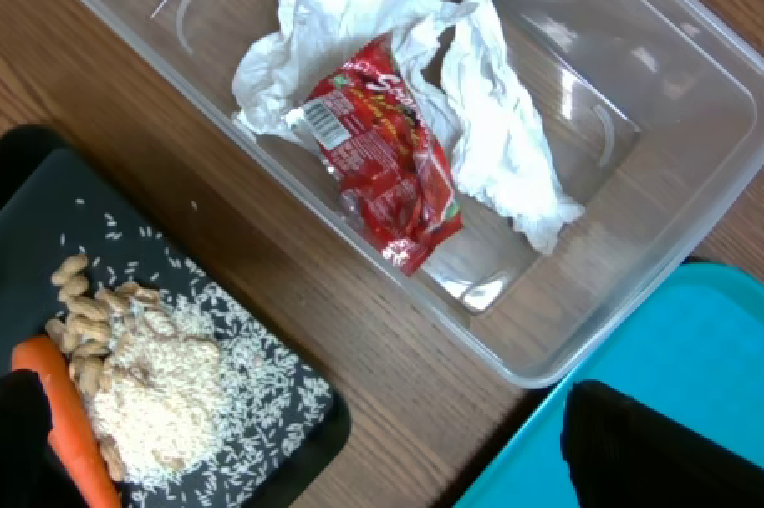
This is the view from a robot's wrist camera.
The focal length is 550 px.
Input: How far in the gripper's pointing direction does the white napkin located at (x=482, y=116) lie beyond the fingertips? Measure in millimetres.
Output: 238 mm ahead.
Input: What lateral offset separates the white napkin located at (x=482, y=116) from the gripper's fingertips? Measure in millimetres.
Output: For the white napkin located at (x=482, y=116): 101 mm right.
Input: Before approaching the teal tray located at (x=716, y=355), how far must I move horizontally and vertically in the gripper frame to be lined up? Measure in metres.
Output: In the gripper frame, pointing the fingers straight at the teal tray located at (x=716, y=355) calls for a shift of 0.253 m right and 0.156 m down.
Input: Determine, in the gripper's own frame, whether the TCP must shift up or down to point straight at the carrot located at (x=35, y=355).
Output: To aim directly at the carrot located at (x=35, y=355), the end effector must shift, in its own frame, down.
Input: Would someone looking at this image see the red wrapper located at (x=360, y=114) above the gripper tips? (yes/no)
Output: Yes.
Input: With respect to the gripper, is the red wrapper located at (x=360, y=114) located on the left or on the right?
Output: The red wrapper located at (x=360, y=114)? right.
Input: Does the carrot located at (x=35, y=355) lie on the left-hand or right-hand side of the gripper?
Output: Left, I think.
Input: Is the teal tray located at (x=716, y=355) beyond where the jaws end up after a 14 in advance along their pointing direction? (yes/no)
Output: no
